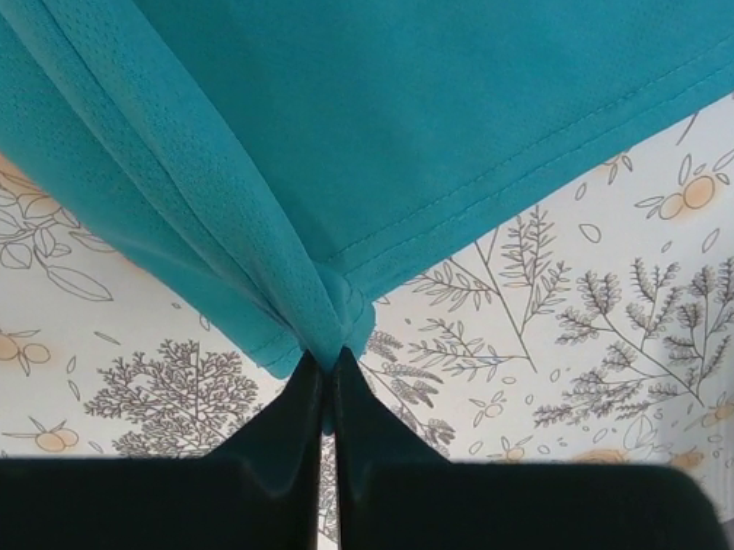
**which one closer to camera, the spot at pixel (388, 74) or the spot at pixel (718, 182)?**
The nearer one is the spot at pixel (388, 74).

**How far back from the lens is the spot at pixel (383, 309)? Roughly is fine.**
8 inches or so.

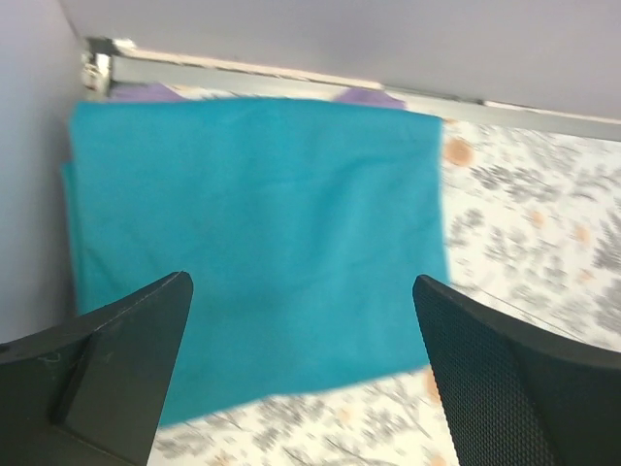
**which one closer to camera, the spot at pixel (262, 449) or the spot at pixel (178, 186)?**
The nearer one is the spot at pixel (178, 186).

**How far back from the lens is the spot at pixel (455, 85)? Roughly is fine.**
15 inches or so.

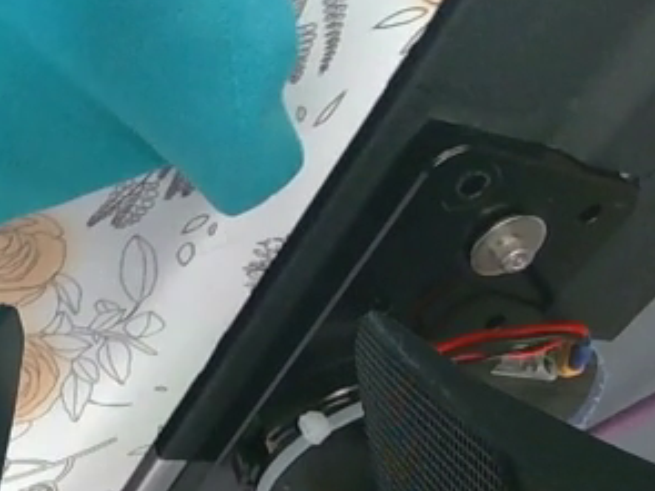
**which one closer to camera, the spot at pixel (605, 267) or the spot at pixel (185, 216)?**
The nearer one is the spot at pixel (185, 216).

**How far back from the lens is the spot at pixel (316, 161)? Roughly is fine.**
7 inches or so.

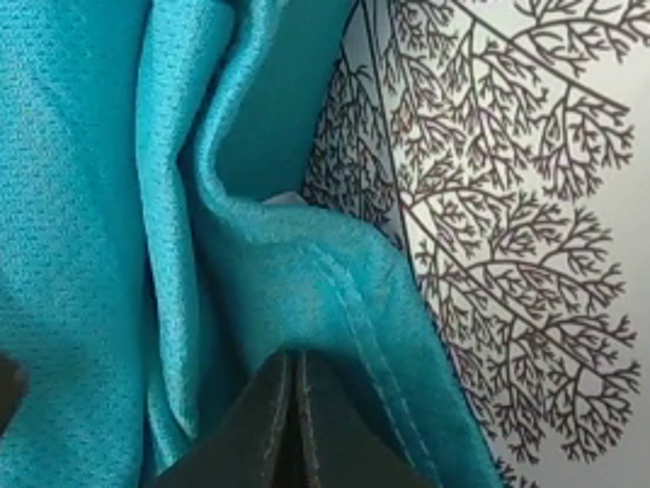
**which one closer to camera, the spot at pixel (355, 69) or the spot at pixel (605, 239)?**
The nearer one is the spot at pixel (605, 239).

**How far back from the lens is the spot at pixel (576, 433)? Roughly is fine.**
5 inches or so.

